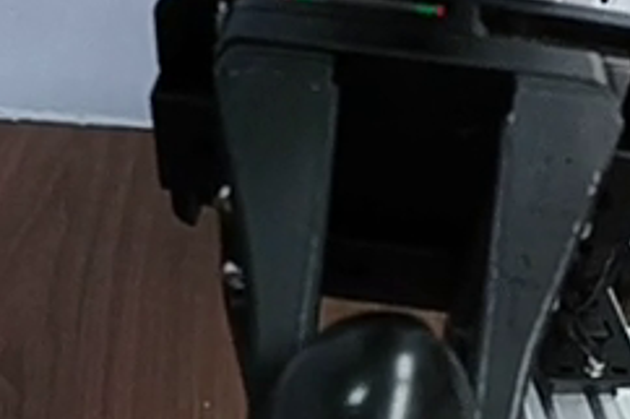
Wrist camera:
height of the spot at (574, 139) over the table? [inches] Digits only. 10.9
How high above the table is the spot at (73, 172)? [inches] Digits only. 0.0
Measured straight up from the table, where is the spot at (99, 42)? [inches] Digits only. 1.6
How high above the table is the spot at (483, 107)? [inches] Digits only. 10.7
